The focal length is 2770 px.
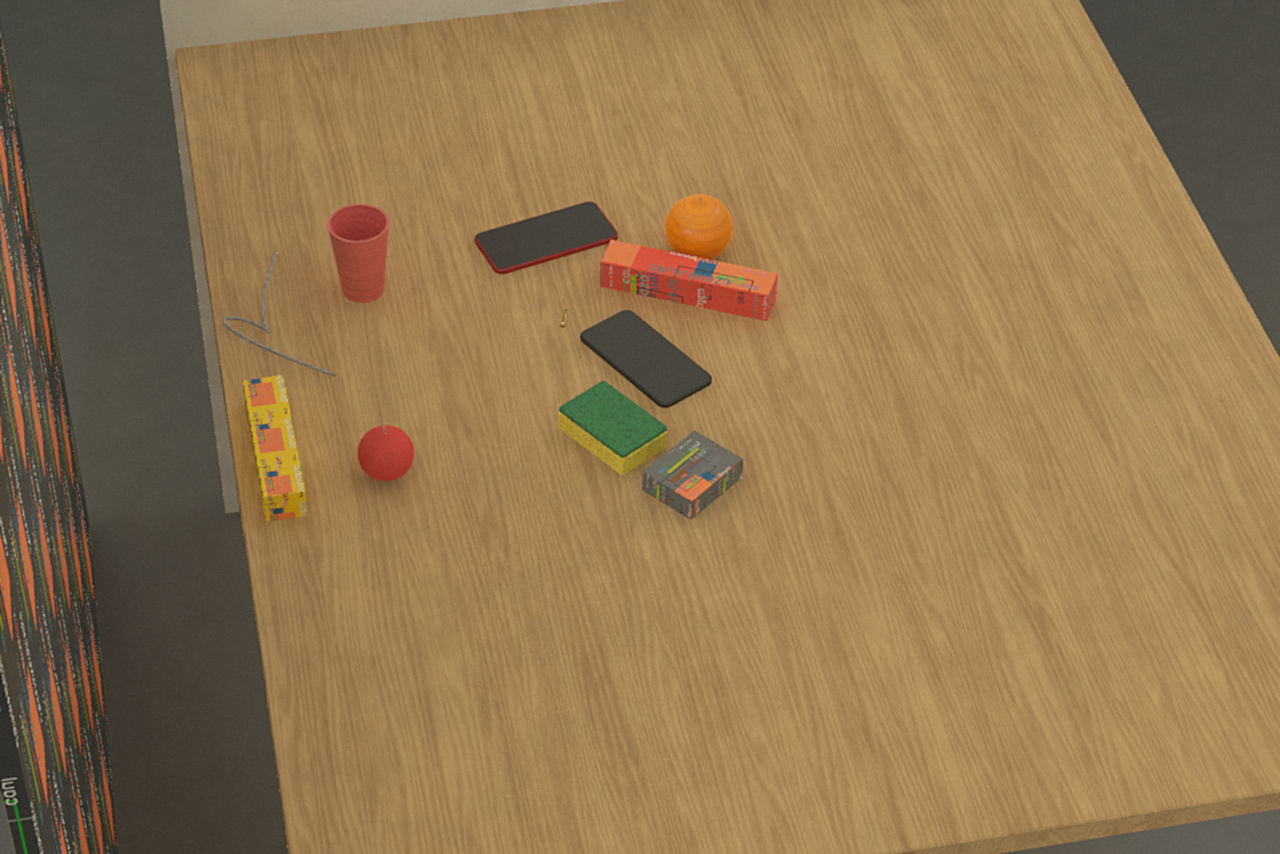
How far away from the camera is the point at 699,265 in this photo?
10.326ft

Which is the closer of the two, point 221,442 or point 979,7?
point 979,7

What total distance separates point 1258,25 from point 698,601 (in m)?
2.599

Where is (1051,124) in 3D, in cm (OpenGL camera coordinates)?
(50.7, 37.3, -341.2)

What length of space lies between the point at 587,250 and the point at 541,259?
5.9 centimetres

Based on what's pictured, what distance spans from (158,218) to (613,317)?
1651 millimetres

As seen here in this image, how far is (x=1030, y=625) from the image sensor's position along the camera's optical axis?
279.9cm

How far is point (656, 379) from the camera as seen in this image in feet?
10.007

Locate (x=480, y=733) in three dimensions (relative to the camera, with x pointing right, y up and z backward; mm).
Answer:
(-155, -297, -2686)

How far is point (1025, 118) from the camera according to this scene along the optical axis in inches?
134.67

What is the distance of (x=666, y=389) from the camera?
119.62 inches

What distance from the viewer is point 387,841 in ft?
8.493

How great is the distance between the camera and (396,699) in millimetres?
2717

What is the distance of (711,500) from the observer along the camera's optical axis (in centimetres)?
291.8

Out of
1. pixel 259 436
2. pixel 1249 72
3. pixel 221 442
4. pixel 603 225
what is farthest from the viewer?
pixel 1249 72

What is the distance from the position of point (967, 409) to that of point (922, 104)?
558 millimetres

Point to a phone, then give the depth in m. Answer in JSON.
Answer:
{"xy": [646, 358], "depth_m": 3.075}

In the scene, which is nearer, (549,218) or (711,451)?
(711,451)
